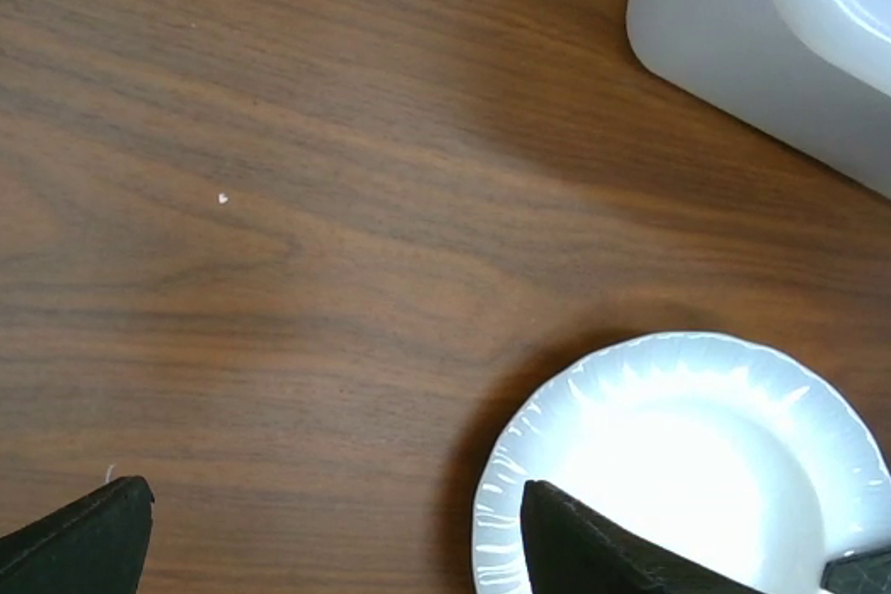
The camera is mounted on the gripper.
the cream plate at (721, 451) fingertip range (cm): 24
